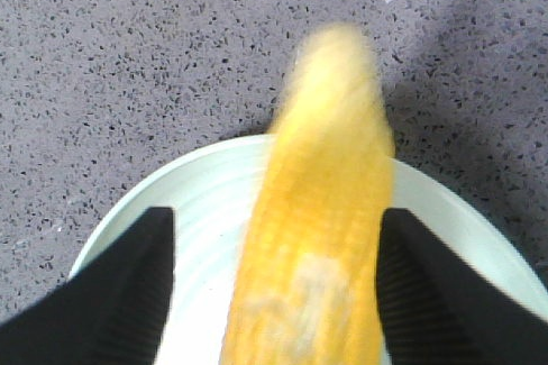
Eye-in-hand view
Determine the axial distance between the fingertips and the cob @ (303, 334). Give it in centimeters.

Roughly 2.5 cm ahead of the tips.

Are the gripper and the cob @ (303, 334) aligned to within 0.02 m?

Nope.

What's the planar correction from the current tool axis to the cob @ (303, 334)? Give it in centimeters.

It's 0.7 cm to the right and 4.7 cm down in the gripper's frame.

